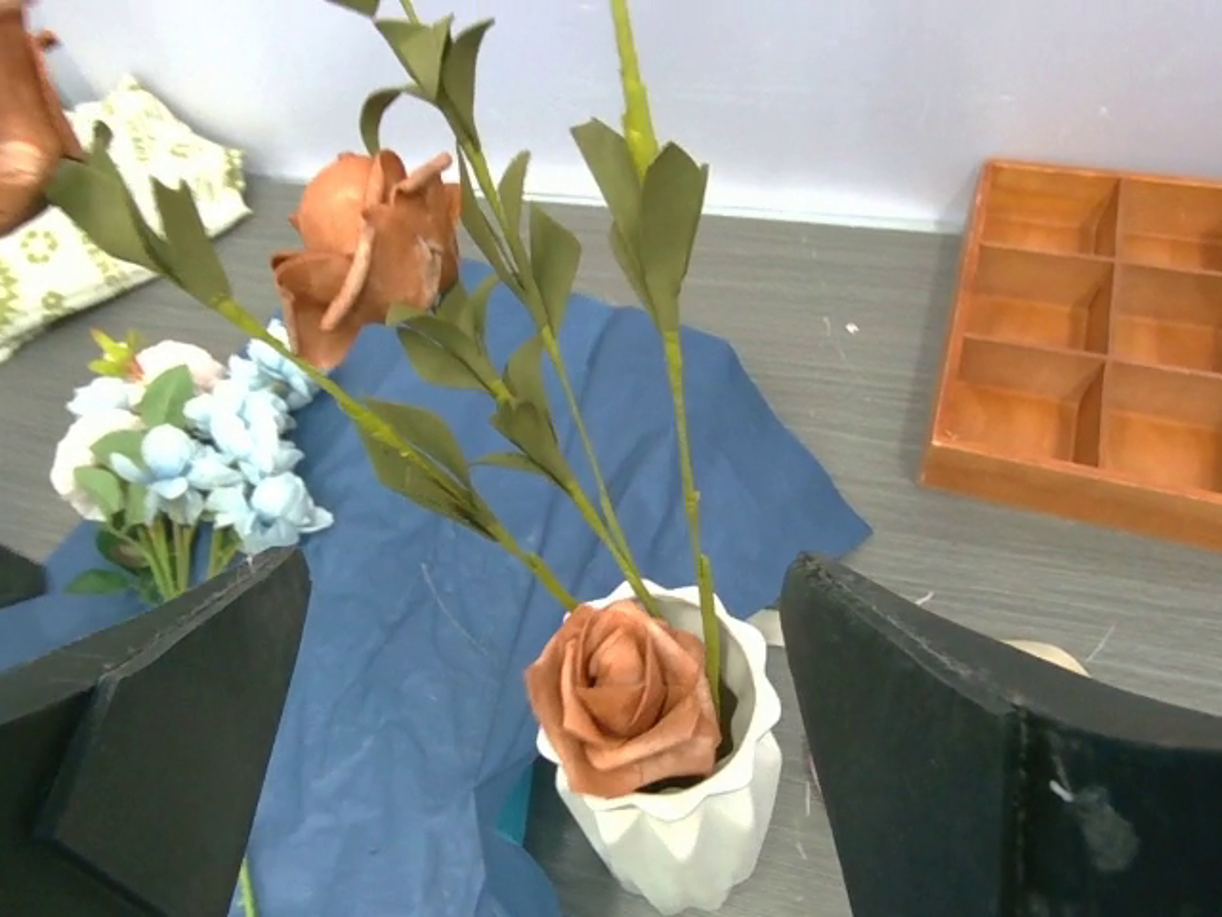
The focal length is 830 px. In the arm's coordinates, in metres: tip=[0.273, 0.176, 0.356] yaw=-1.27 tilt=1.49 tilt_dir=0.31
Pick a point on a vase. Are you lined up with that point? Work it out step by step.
Vase: at (678, 849)
Spot straight below the gripper: (602, 735)
Offset right in the image ≈ 0.017 m
Offset up in the image ≈ -0.021 m
Image right, in the arm's axes = (cos(yaw), sin(yaw)) = (cos(-1.27), sin(-1.27)) = (0.296, -0.955)
Image up, in the arm's axes = (-sin(yaw), cos(yaw)) = (0.955, 0.296)
Move = offset right * image right + offset up * image up = 0.017 * (0.296, -0.955) + (-0.021) * (0.955, 0.296) = (-0.015, -0.022) m
New position = tip + move = (0.273, 0.176) + (-0.015, -0.022) = (0.258, 0.154) m
Distance to move = sqrt((-0.015)^2 + (-0.022)^2) = 0.027 m
Lined up (within 0.02 m)? 0.027 >= 0.02, so no
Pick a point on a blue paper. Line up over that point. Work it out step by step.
Blue paper: at (403, 755)
Spot straight below the gripper: (602, 735)
Offset right in the image ≈ -0.142 m
Offset up in the image ≈ 0.070 m (as if seen from straight overhead; perspective puts the point's pixel below the landing spot)
Image right, in the arm's axes = (cos(yaw), sin(yaw)) = (cos(-1.27), sin(-1.27)) = (0.296, -0.955)
Image up, in the arm's axes = (-sin(yaw), cos(yaw)) = (0.955, 0.296)
Move = offset right * image right + offset up * image up = -0.142 * (0.296, -0.955) + 0.070 * (0.955, 0.296) = (0.025, 0.156) m
New position = tip + move = (0.273, 0.176) + (0.025, 0.156) = (0.298, 0.332) m
Distance to move = sqrt(0.025^2 + 0.156^2) = 0.158 m
Lined up already (within 0.02 m)? 0.158 >= 0.02, so no
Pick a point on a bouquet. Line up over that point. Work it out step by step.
Bouquet: at (178, 453)
Spot straight below the gripper: (602, 735)
Offset right in the image ≈ -0.282 m
Offset up in the image ≈ 0.244 m
Image right, in the arm's axes = (cos(yaw), sin(yaw)) = (cos(-1.27), sin(-1.27)) = (0.296, -0.955)
Image up, in the arm's axes = (-sin(yaw), cos(yaw)) = (0.955, 0.296)
Move = offset right * image right + offset up * image up = -0.282 * (0.296, -0.955) + 0.244 * (0.955, 0.296) = (0.150, 0.342) m
New position = tip + move = (0.273, 0.176) + (0.150, 0.342) = (0.423, 0.518) m
Distance to move = sqrt(0.150^2 + 0.342^2) = 0.373 m
Lined up already (within 0.02 m)? 0.373 >= 0.02, so no
